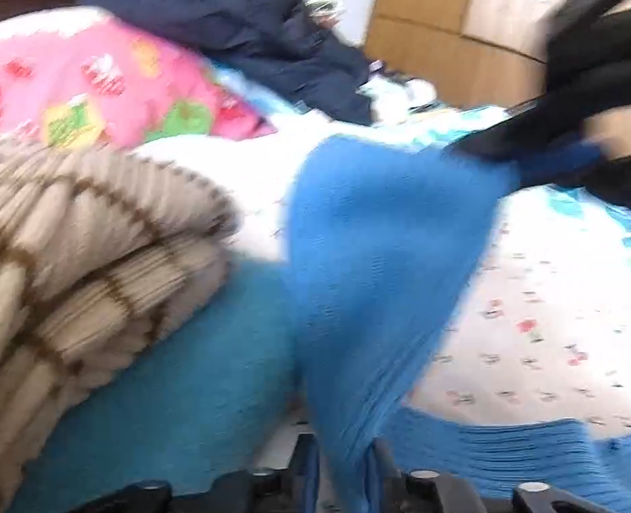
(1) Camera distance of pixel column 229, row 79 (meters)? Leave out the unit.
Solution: 0.619
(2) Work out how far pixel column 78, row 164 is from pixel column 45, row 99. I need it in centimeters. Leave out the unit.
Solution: 30.7
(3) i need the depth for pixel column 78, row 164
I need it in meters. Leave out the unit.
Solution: 0.112
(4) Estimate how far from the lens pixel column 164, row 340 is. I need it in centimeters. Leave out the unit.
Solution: 15.6
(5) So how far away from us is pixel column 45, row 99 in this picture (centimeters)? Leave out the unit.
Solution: 35.1
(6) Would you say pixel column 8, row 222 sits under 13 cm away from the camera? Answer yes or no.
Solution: Yes
